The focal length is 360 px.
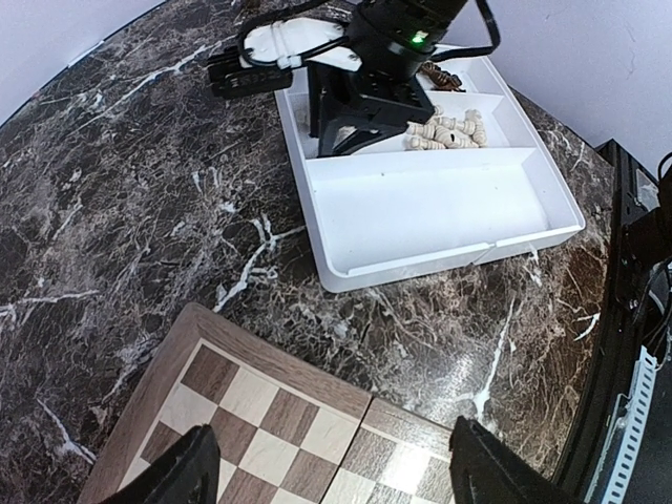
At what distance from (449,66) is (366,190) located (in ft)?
0.808

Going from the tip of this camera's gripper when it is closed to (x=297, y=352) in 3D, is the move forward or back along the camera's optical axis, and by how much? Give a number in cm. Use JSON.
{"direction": "forward", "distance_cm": 16.7}

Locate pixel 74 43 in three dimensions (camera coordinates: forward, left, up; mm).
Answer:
(352, 348, 289)

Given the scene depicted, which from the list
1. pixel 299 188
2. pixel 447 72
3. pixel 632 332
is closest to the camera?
pixel 299 188

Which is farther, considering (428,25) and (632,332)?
(632,332)

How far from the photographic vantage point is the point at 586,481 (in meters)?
0.238

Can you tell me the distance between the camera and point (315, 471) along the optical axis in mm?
205

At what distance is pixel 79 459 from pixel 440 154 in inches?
15.99

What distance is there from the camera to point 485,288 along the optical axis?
303 mm

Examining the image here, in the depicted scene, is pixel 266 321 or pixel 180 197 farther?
pixel 180 197

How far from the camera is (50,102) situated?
317 millimetres

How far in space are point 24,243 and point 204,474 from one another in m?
0.309

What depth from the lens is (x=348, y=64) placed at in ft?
0.679

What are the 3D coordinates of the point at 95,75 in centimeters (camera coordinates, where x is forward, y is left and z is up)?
(34.0, 28.3, 21.8)

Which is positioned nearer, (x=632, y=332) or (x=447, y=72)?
(x=632, y=332)

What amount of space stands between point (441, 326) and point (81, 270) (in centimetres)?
30.5

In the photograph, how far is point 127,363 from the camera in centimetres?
23.5

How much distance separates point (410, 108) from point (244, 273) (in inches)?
6.78

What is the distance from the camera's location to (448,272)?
0.304 meters

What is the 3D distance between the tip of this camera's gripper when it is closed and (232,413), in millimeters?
144

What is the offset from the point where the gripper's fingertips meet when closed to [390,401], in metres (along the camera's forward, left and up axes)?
(0.162, -0.045, -0.058)

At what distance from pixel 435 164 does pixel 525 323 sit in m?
0.174

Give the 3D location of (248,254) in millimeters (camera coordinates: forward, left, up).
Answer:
(284, 63, -1)

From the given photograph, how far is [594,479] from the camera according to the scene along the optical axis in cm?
23.8

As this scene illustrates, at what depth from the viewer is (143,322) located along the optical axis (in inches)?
9.80

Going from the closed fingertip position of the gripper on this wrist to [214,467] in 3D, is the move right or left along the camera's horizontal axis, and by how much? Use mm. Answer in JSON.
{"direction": "left", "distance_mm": 35}

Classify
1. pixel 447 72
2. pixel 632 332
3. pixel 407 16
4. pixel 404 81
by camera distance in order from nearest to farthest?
pixel 407 16 < pixel 404 81 < pixel 632 332 < pixel 447 72
